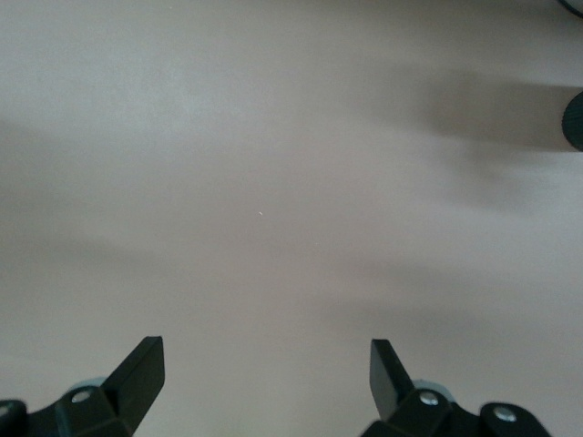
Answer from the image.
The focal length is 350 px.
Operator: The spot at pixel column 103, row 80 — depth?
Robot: 54.0 centimetres
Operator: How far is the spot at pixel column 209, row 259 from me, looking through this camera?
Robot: 57.9 centimetres
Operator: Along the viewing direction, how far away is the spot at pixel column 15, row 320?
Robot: 60.2 centimetres
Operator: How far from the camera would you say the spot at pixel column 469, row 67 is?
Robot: 52.6 centimetres
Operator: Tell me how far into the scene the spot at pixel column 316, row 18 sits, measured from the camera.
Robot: 52.1 centimetres
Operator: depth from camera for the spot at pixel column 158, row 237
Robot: 57.5 centimetres
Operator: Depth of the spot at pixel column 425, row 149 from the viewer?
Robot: 54.6 centimetres
